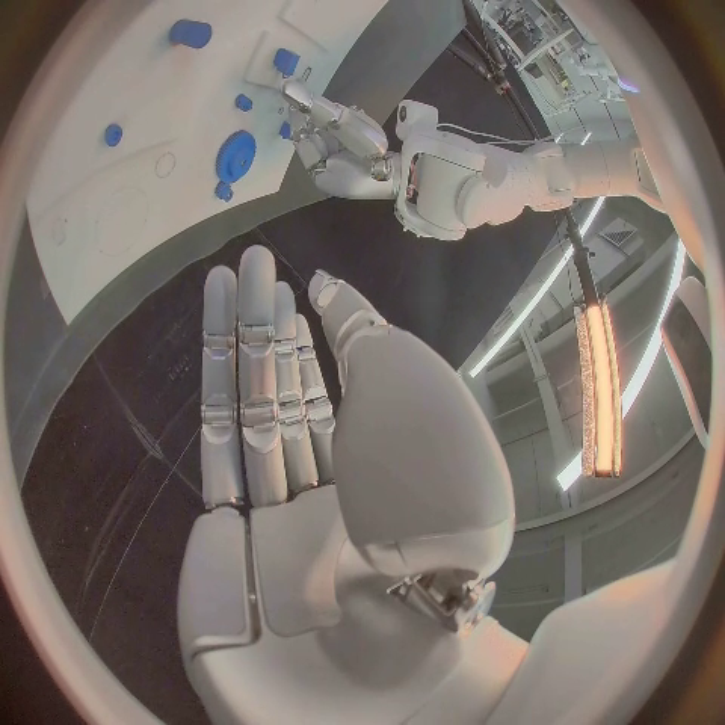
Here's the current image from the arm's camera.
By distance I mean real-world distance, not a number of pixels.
Operator: Say how far the point at column 468, row 298 is from the point at column 195, row 384. Roughly is fine.
Robot: 135 cm
Operator: Say how far the point at column 446, row 307 is from the point at column 453, row 287. Roughly is fine.
Robot: 10 cm
Operator: Say how far the point at column 237, row 222 is from the point at column 512, row 262. Roughly is fine.
Robot: 136 cm
Operator: What's the depth to the point at column 512, row 262? Roughly is fine.
Robot: 96 cm
Operator: What's the z-distance of the point at column 453, row 287 from the camera? Roughly is fine.
Robot: 104 cm
Operator: Compute the depth of the point at column 237, row 222 in camera coordinates. Roughly is fine.
Robot: 31 cm
